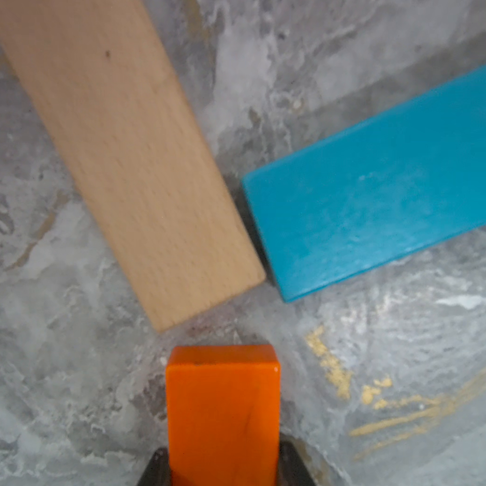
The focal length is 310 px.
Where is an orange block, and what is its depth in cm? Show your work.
Location: (223, 383)
Edges: (169, 449), (278, 449)
Apparent span = 278 - 169 = 109 px
True span ≈ 2.8 cm
Distance = focal length · true span / apparent span = 310 · 2.8 / 109 = 8.0 cm
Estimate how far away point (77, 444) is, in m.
0.102
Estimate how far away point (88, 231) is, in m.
0.084
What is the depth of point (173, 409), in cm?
8.0
